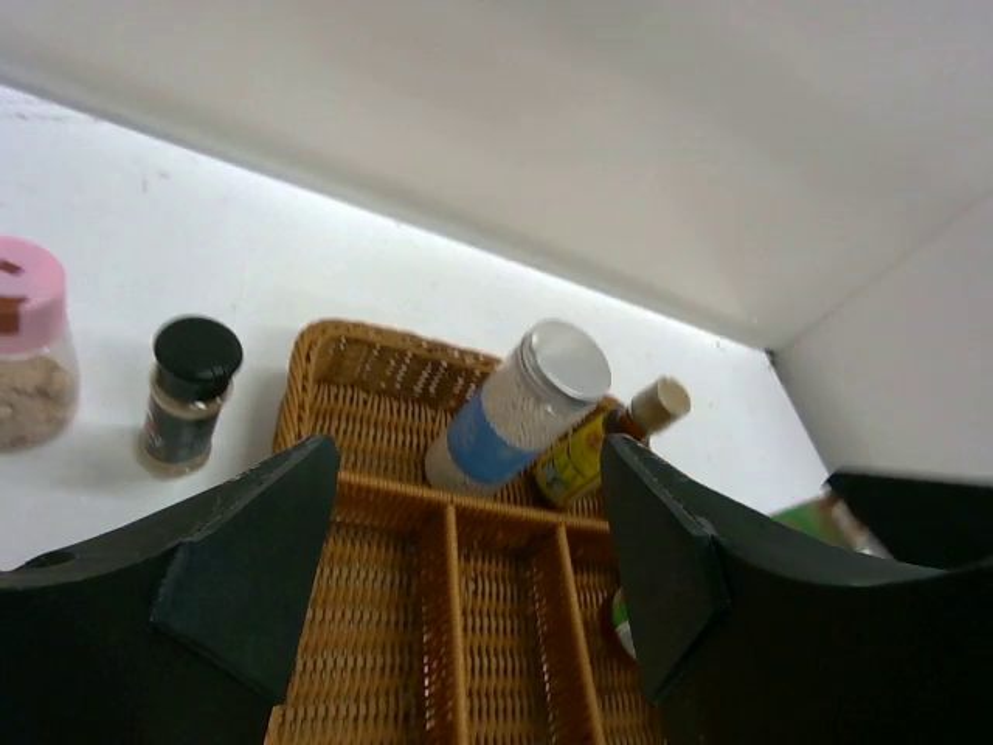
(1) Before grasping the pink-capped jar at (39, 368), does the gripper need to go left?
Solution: yes
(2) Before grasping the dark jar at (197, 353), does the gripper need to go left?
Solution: yes
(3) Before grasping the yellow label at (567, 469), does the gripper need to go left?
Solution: no
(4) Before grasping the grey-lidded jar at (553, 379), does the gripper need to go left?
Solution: no
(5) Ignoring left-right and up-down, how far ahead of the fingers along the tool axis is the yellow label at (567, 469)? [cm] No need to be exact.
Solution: roughly 15 centimeters
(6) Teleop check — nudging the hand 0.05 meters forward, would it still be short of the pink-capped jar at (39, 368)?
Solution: yes
